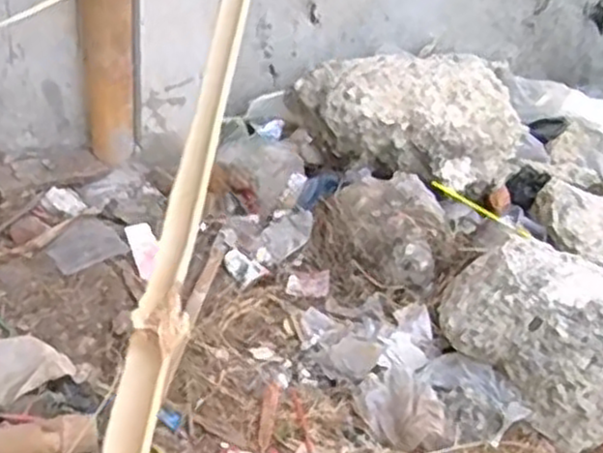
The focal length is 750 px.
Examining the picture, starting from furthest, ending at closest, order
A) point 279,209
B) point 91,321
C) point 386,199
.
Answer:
1. point 279,209
2. point 386,199
3. point 91,321

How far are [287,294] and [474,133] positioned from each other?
470mm

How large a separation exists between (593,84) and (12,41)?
4.899 ft

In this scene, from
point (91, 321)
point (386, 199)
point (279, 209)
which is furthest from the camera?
point (279, 209)

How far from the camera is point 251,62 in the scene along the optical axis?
1.670 m

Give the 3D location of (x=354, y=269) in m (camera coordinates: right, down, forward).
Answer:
(0.093, 0.076, 1.319)

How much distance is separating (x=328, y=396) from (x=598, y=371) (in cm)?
38.8

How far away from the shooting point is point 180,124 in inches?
62.65

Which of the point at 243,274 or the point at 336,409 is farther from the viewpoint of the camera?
the point at 243,274

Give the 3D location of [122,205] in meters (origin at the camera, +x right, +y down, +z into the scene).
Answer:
(-0.347, -0.040, 1.459)

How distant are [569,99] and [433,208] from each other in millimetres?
626

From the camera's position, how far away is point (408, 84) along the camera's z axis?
1455 mm

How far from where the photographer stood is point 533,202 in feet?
4.809

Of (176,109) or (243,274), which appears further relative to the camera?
(176,109)

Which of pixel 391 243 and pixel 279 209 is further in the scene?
pixel 279 209

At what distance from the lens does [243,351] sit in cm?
118.7

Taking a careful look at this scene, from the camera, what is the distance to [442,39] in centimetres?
181.1

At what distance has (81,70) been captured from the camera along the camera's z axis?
1492 mm

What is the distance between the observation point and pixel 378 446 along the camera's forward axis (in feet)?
3.444

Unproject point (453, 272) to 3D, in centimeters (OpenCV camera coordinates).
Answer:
(26.5, 8.0, 130.4)

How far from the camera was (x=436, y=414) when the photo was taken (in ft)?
3.470

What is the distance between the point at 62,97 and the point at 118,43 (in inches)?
7.79

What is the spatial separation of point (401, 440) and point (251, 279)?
42.1cm
